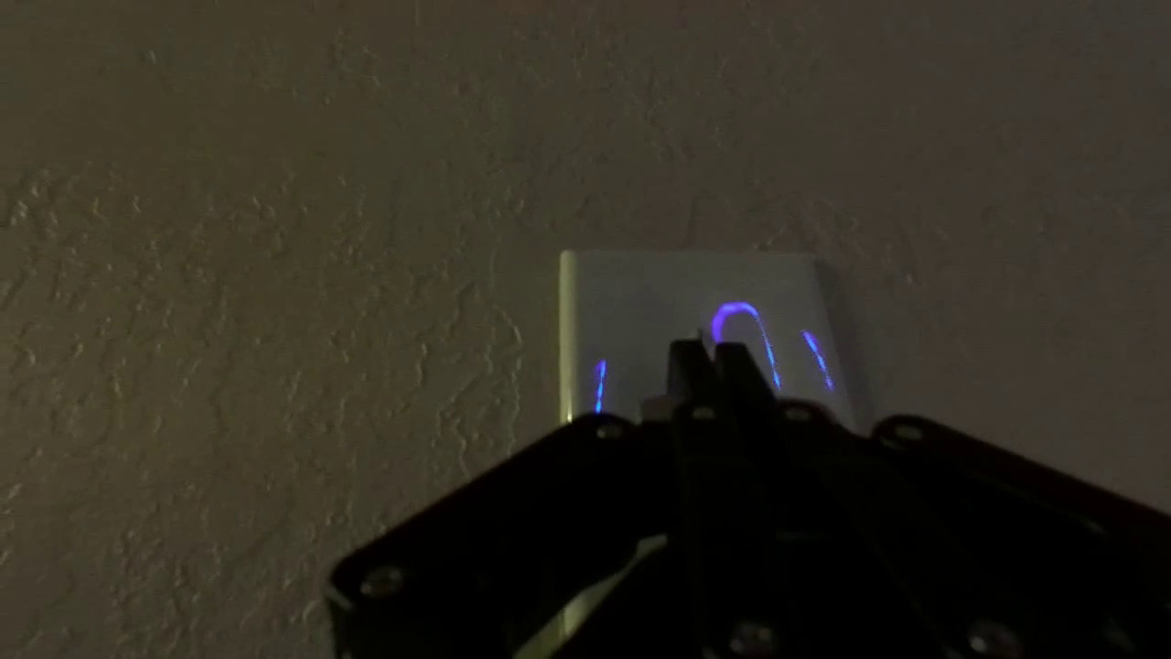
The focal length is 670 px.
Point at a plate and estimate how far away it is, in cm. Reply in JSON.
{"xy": [631, 301], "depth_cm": 20.6}
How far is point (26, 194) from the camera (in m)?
0.21
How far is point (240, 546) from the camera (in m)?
0.17
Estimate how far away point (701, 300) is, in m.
0.21
